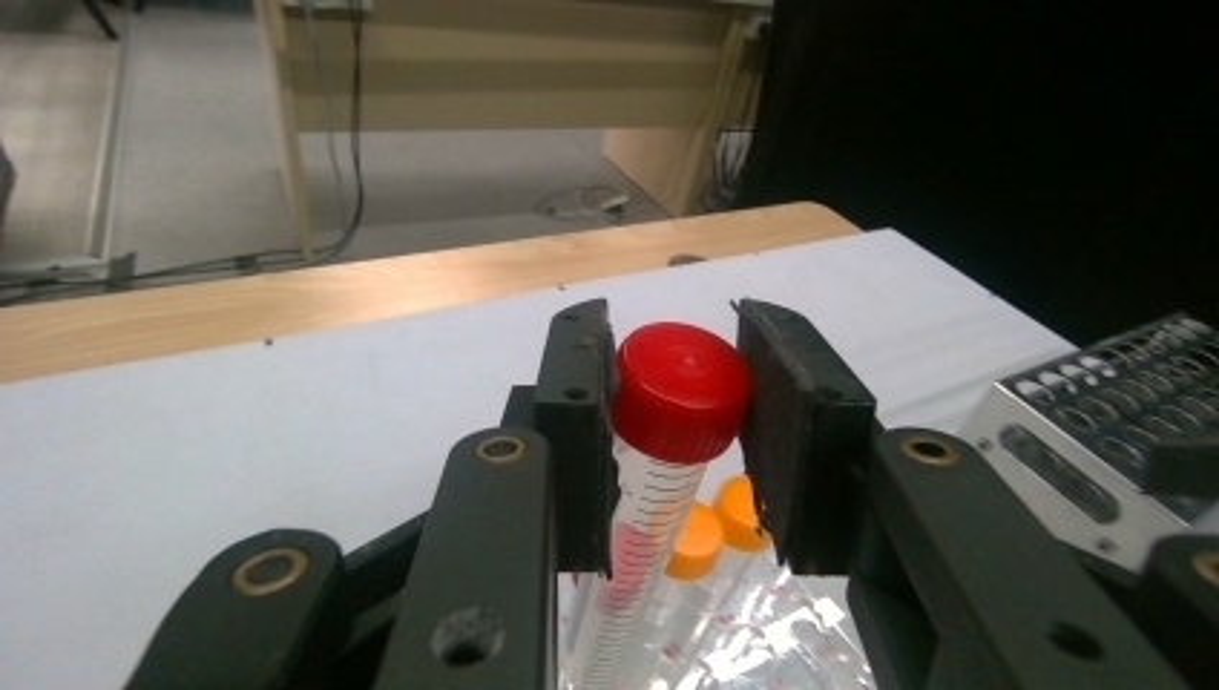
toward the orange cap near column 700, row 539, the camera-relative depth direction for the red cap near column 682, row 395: farther
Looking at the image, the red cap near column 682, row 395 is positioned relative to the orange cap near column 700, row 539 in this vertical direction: up.
